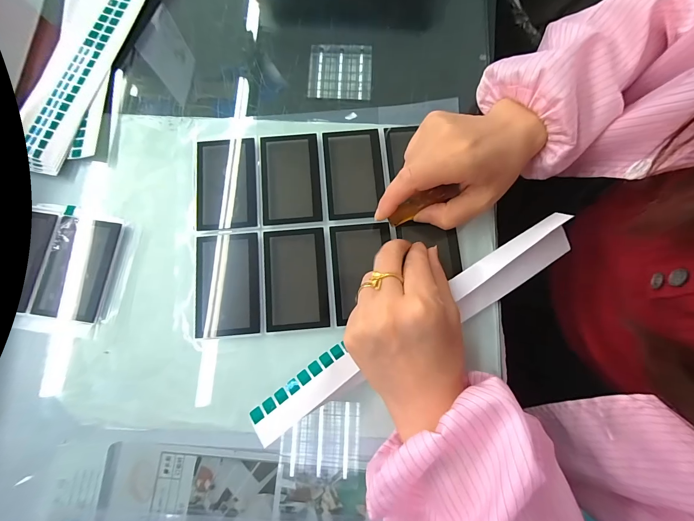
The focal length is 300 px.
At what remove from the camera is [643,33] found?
0.231 m

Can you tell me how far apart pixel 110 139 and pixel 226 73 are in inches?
4.98

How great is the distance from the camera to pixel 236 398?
240 mm

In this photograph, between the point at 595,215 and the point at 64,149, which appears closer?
the point at 64,149

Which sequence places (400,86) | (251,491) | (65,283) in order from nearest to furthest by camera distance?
(251,491), (65,283), (400,86)

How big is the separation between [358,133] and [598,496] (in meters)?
0.383

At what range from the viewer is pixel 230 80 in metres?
0.294

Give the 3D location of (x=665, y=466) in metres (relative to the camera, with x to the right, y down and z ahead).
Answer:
(0.203, 0.131, 0.191)

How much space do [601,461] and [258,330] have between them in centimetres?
28.8

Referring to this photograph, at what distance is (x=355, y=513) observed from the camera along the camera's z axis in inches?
8.80

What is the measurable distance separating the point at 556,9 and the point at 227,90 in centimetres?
92.5

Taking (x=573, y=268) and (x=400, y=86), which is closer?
(x=573, y=268)

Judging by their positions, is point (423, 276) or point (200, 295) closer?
point (423, 276)

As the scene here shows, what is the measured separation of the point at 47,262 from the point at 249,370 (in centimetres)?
19.9

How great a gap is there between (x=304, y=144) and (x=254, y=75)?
0.089 m

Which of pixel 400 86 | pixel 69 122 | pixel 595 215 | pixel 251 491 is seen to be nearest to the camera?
pixel 251 491

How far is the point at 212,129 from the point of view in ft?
0.926

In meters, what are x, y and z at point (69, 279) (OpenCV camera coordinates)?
(-0.237, 0.016, 0.257)

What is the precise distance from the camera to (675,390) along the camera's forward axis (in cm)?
17.4

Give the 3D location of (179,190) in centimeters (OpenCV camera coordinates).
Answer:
(-15.3, -6.4, 27.4)

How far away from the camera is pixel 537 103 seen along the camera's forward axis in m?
0.228

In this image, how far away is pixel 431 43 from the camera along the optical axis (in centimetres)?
43.8

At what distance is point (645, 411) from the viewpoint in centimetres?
20.9
